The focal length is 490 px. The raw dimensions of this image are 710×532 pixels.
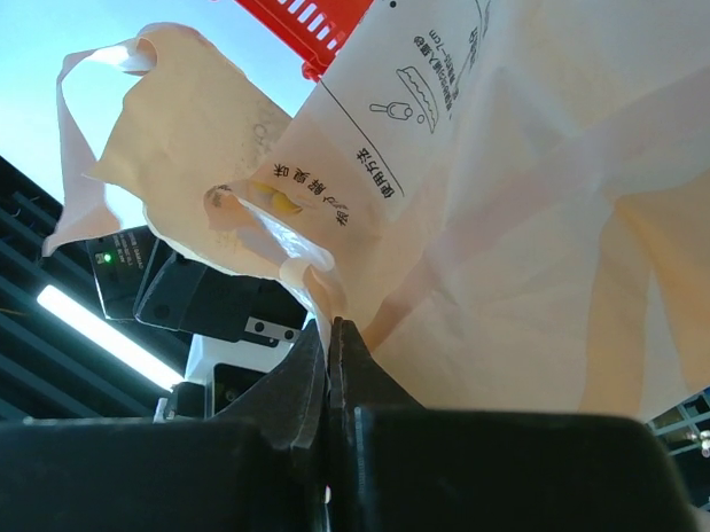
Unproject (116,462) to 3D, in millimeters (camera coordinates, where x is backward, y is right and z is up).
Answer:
(-31, -15, -13)

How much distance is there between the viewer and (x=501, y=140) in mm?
134

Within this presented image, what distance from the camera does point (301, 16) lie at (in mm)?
515

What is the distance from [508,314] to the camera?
0.140 m

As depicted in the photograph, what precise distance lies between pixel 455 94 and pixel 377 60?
0.026 m

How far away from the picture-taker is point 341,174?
0.499 ft

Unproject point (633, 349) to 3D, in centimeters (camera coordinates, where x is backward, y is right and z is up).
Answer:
(-13.8, 7.6, -2.3)

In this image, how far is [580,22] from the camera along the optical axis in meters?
0.123

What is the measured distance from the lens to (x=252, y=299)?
0.283 metres

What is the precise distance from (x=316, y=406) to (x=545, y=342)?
0.281ft

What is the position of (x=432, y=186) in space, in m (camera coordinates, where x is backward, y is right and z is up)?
(-0.149, 0.023, 0.024)

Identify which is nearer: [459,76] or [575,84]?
[575,84]

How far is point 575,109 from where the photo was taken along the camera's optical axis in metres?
0.127

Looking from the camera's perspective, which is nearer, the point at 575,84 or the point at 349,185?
the point at 575,84

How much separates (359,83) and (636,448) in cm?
13.8

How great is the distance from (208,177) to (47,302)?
2.740m

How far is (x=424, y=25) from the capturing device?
149 mm

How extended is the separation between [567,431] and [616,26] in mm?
120

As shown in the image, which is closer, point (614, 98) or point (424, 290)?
point (614, 98)

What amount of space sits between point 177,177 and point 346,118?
0.182 feet

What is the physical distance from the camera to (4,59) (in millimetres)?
893
